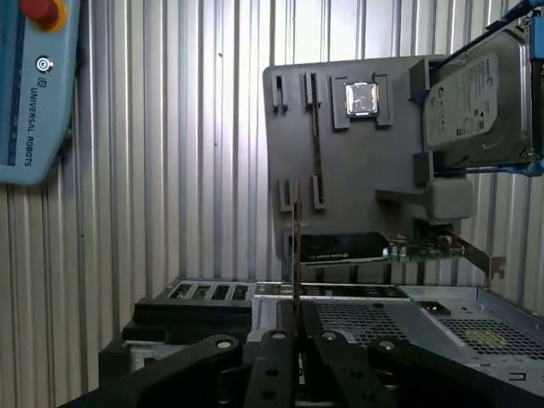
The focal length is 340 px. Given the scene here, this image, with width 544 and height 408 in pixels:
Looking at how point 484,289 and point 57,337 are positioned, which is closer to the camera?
point 484,289

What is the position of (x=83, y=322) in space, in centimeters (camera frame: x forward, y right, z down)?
(39.1, -22.2, 13.5)

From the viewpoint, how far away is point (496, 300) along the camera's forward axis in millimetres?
344

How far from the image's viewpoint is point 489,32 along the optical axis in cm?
25.6

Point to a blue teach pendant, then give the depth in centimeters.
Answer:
[34,86], 33.5 centimeters

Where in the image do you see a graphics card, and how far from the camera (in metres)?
(348, 249), 0.308 metres

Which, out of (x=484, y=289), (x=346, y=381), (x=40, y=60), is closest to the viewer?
(x=346, y=381)

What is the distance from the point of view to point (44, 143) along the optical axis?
339mm

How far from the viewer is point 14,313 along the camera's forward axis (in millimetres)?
392

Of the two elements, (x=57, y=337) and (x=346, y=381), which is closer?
(x=346, y=381)

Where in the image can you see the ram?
[297, 247]

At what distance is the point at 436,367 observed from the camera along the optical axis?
0.089m

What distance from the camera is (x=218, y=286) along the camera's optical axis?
14.26 inches

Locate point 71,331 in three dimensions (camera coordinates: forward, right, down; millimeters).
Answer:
(392, -236, 145)

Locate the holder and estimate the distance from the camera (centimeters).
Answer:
(357,169), 37.0 centimeters

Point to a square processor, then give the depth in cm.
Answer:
(360, 99), 35.5 cm

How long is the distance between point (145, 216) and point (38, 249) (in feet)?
0.434

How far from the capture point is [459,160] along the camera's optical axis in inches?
11.85

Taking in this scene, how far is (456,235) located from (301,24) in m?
0.272

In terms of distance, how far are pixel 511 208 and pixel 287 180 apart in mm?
260

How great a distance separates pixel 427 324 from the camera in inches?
10.67

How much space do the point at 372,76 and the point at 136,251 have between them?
1.074 feet
